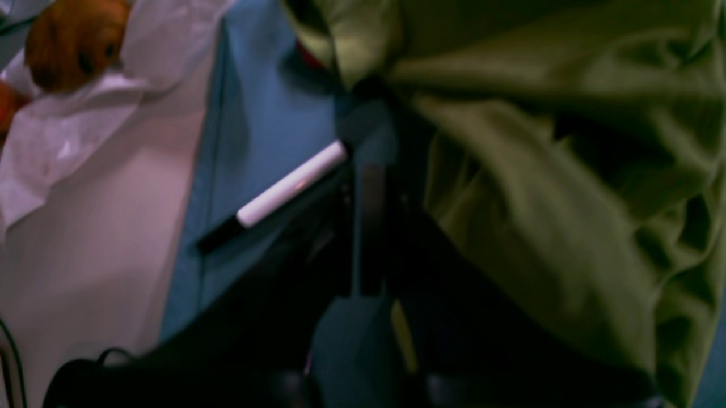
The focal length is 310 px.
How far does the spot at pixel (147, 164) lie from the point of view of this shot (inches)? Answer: Somewhere near 10.5 inches.
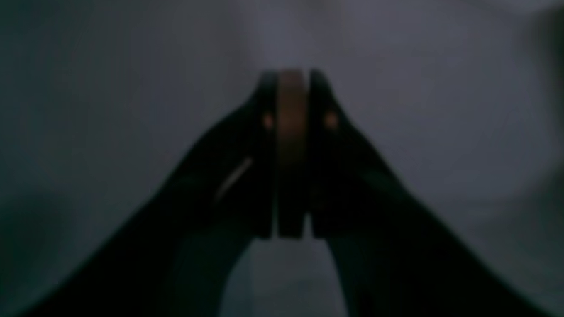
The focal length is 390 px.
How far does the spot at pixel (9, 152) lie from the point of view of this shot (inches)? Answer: Somewhere near 8.1 inches.
